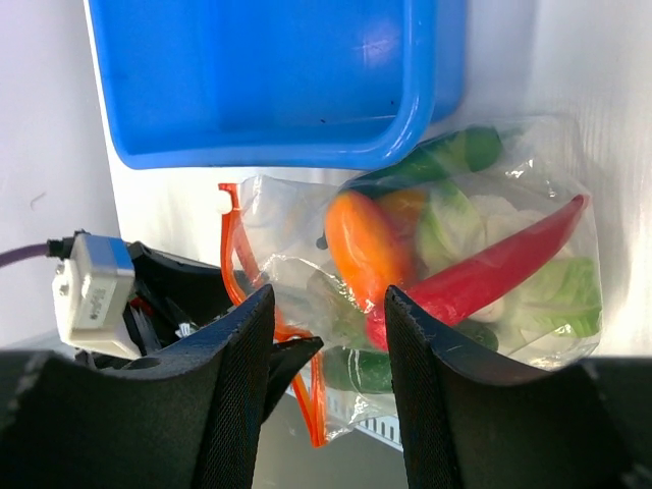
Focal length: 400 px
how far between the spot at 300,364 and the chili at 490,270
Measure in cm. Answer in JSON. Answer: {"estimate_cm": 15.3}
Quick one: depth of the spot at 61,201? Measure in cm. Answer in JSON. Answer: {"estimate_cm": 75.8}
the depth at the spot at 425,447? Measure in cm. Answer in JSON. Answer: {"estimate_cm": 8.2}
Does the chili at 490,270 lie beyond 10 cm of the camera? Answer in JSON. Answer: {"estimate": true}
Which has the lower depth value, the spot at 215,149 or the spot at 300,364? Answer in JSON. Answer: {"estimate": "spot at 300,364"}
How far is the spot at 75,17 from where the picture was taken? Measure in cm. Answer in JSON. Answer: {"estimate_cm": 73.5}
